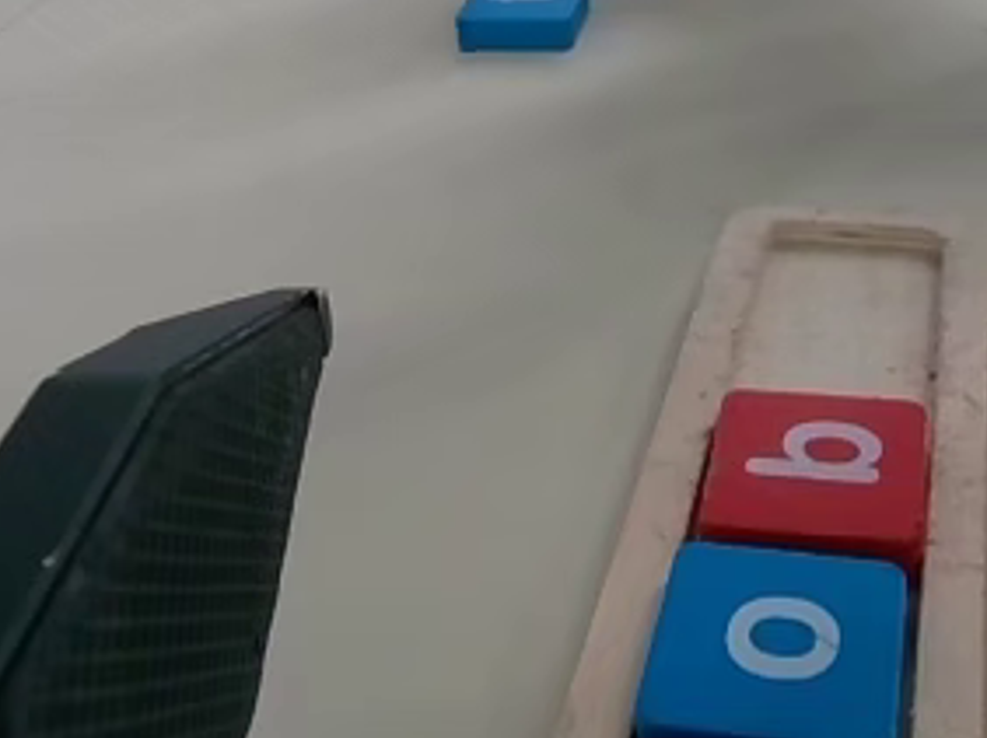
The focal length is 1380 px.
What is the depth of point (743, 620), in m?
0.163
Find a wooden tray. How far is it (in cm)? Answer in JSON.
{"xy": [922, 309], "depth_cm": 23.1}
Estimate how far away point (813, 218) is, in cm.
25.6
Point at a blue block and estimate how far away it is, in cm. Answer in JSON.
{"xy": [775, 659], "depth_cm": 15.8}
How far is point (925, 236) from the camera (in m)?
0.250
